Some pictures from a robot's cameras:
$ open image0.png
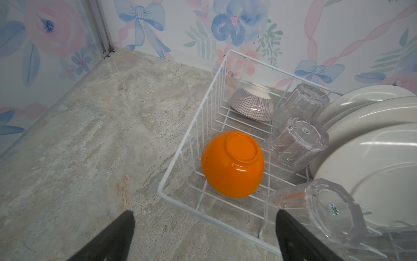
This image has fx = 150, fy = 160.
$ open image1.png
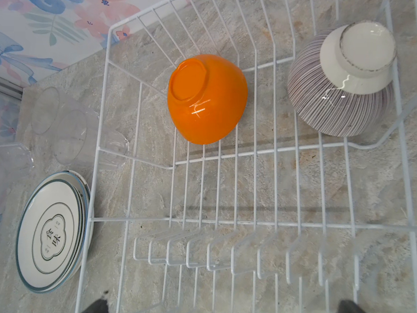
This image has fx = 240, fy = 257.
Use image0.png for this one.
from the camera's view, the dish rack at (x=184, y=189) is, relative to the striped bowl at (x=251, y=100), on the left.
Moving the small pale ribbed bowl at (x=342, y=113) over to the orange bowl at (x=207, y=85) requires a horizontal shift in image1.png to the left.
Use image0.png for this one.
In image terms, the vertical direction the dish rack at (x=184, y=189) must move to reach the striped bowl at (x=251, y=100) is up.
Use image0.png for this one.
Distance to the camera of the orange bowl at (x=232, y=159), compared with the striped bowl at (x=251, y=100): closer.
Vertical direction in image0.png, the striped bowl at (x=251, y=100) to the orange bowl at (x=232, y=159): down.
